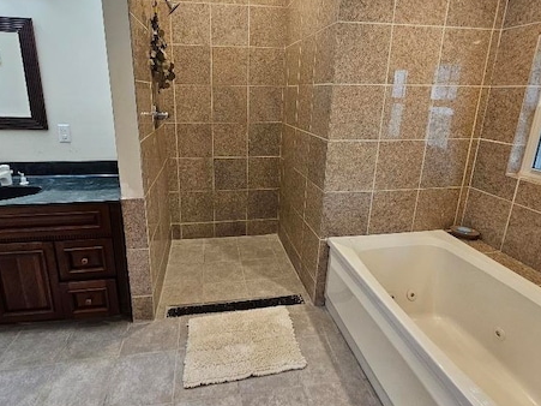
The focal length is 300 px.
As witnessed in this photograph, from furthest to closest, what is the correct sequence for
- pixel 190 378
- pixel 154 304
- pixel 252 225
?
pixel 252 225, pixel 154 304, pixel 190 378

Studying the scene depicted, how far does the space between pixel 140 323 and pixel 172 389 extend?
51cm

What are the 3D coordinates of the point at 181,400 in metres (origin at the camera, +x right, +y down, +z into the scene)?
(-0.43, 0.91, 1.48)

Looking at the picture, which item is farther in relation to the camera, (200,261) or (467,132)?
(200,261)

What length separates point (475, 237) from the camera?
206 cm

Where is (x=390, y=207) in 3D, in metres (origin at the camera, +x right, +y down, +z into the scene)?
(0.75, 0.01, 2.02)

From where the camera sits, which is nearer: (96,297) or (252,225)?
(96,297)

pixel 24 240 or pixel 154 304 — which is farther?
pixel 154 304

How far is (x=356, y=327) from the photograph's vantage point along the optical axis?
1724 millimetres

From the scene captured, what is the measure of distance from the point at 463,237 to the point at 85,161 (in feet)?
8.40

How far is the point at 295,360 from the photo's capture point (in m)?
1.72

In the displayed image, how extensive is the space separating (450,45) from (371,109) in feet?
1.86

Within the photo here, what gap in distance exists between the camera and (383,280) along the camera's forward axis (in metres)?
2.01

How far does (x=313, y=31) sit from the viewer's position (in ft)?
6.23

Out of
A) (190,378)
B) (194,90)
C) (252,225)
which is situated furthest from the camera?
(252,225)

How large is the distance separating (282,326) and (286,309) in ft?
0.51

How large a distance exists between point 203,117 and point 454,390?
2.27m

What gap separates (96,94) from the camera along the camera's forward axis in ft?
6.18

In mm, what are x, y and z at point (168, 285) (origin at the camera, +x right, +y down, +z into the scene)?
(-770, 596, 2259)

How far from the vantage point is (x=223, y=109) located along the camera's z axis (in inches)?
99.4

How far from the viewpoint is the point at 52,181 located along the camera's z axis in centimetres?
187

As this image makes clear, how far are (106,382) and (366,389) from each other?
1.28m

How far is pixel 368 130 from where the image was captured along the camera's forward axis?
1802 millimetres
